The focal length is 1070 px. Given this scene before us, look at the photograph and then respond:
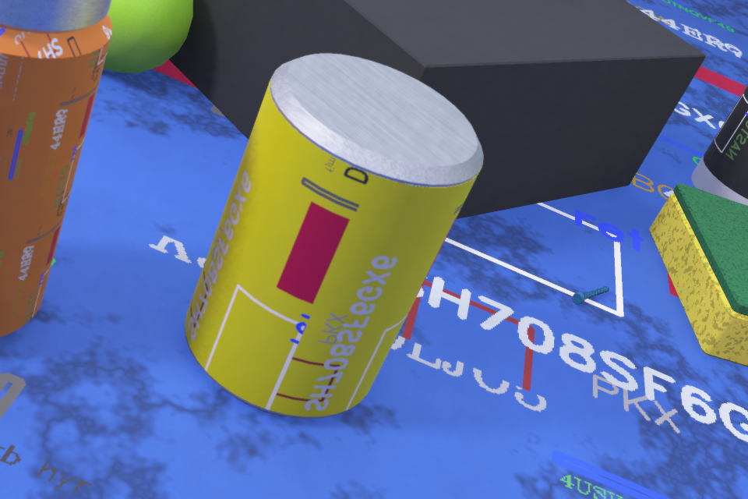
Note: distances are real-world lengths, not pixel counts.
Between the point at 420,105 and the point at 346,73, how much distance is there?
0.03 m

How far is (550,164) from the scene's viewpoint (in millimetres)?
563

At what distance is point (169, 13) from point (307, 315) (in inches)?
8.52

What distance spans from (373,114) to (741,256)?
283mm

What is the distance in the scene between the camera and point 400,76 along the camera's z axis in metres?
0.37

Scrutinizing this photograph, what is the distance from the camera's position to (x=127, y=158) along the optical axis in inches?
18.50

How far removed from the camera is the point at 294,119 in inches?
12.65

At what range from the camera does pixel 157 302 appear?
40.0 cm

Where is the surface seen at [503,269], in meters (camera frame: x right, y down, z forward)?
(0.063, 0.010, 0.514)

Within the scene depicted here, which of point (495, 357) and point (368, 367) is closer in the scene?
point (368, 367)

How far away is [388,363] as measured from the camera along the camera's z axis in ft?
1.38

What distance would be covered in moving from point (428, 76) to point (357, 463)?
16.4 cm

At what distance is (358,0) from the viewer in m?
0.47

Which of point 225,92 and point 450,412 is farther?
point 225,92

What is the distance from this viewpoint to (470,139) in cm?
34.9

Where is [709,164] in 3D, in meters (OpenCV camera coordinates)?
(0.214, -0.054, 0.679)

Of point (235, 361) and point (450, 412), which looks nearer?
point (235, 361)
